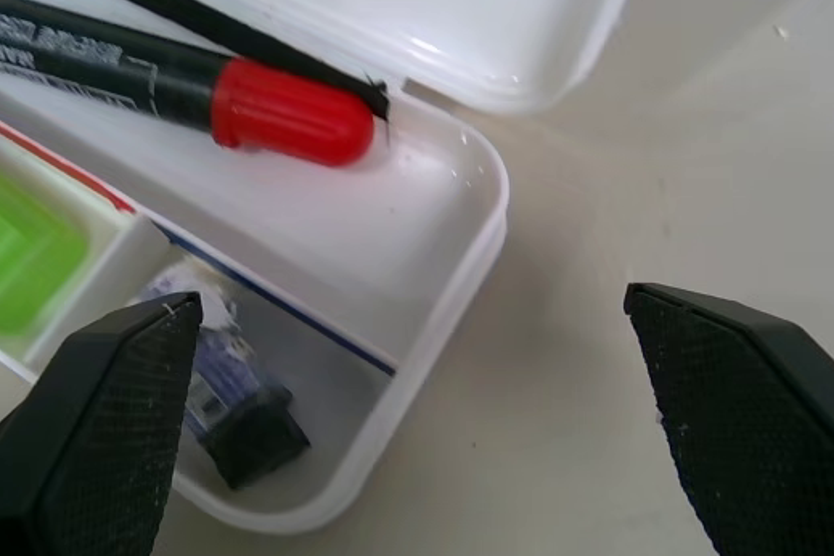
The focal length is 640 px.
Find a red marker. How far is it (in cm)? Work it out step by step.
Location: (235, 98)
Edges: (112, 104), (133, 30)
Size in pixels = √((133 - 112)² + (104 - 30)²) = 77 px
Actual size ≈ 1.7 cm
Distance from the camera = focal length × actual size / size in pixels = 640 × 1.7 / 77 = 14.1 cm
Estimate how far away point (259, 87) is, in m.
0.134
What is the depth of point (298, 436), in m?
0.113
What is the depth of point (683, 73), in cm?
14.8
